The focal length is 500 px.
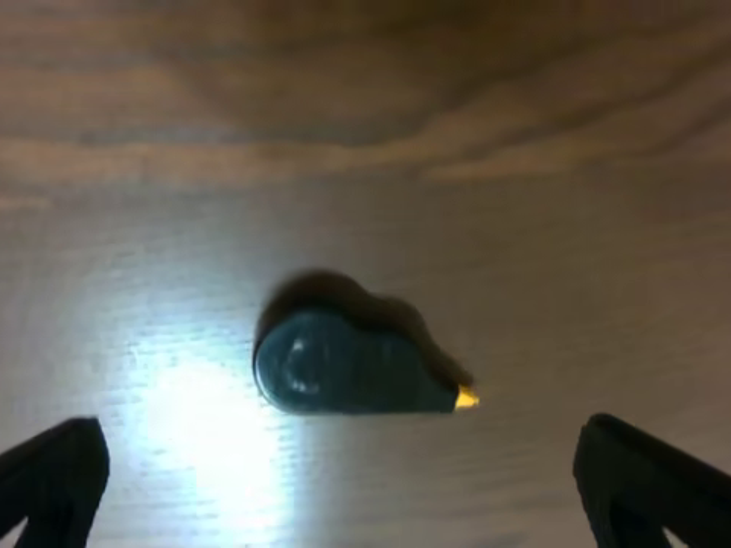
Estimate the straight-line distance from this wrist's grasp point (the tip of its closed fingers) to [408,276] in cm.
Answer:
11.6

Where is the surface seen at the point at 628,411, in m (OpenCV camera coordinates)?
(0.124, 0.065, 0.239)

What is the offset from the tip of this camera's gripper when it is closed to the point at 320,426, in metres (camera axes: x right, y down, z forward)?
(-0.014, 0.033, 0.121)

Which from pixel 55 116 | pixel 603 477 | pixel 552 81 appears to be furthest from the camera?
pixel 552 81

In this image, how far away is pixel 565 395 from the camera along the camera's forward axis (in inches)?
9.09

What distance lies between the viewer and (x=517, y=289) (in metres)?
0.213

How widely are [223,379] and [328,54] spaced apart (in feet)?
0.440

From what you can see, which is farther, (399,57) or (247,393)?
(247,393)

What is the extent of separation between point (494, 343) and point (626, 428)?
0.134 meters

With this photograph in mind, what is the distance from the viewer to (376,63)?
17.9cm

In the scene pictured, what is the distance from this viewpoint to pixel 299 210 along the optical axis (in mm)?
189

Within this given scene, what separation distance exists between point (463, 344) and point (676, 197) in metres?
0.108

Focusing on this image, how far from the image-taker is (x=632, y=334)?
0.747 feet

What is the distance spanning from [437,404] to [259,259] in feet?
0.312

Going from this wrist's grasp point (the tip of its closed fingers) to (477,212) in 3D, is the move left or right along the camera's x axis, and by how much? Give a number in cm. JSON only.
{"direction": "right", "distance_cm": 5.0}

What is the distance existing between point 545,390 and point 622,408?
0.135 ft

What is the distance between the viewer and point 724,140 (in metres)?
0.209

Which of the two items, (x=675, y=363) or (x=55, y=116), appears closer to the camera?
(x=55, y=116)

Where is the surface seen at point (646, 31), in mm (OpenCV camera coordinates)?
(107, -92, 192)

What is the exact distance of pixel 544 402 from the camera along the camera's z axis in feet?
0.756

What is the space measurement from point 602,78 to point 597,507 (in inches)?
6.47

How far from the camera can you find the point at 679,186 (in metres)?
0.212

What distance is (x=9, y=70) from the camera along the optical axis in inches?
6.32

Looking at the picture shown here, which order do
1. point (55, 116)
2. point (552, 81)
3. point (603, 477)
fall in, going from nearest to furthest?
point (603, 477)
point (55, 116)
point (552, 81)

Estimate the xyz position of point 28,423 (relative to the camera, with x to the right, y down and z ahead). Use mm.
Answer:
(-139, 62, 195)

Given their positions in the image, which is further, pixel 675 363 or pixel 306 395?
pixel 675 363

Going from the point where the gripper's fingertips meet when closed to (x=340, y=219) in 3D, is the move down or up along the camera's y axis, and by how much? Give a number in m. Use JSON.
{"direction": "up", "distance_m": 0.056}
